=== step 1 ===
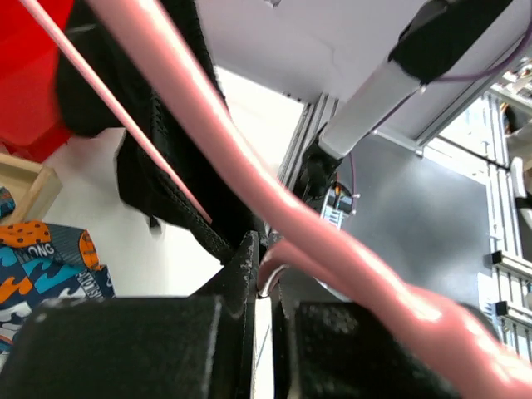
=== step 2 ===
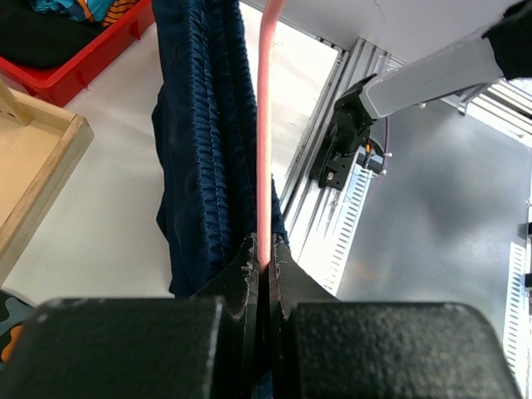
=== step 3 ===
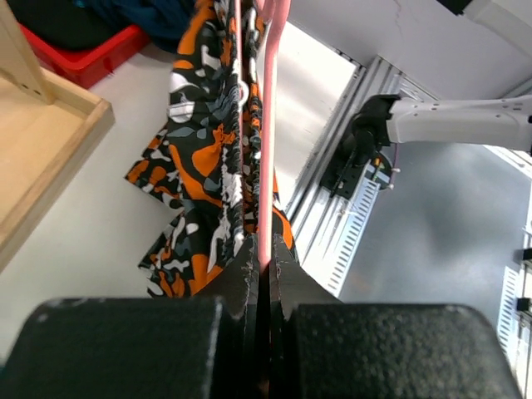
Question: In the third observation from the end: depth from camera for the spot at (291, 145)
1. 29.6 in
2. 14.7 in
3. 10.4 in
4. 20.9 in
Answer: 1. 29.6 in

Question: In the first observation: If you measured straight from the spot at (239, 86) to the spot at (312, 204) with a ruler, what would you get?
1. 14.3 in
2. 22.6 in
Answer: 1. 14.3 in

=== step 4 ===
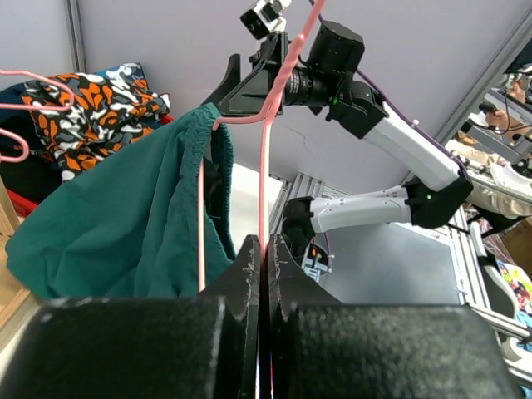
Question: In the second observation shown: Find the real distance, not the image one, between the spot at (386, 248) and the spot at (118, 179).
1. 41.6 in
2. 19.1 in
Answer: 2. 19.1 in

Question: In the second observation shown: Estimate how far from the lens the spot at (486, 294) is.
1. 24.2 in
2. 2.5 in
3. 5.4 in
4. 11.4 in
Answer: 1. 24.2 in

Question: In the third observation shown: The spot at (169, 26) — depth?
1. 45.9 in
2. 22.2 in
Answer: 2. 22.2 in

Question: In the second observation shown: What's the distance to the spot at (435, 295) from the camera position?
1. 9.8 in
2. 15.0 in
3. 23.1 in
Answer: 3. 23.1 in

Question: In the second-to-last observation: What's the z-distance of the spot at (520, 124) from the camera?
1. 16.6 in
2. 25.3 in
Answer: 1. 16.6 in

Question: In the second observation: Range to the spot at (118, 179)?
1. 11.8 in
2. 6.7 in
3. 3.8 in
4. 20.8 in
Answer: 4. 20.8 in

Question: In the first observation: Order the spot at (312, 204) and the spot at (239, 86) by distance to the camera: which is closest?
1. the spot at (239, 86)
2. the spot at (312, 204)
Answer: 2. the spot at (312, 204)

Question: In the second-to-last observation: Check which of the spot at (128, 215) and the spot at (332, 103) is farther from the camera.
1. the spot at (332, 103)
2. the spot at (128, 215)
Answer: 1. the spot at (332, 103)

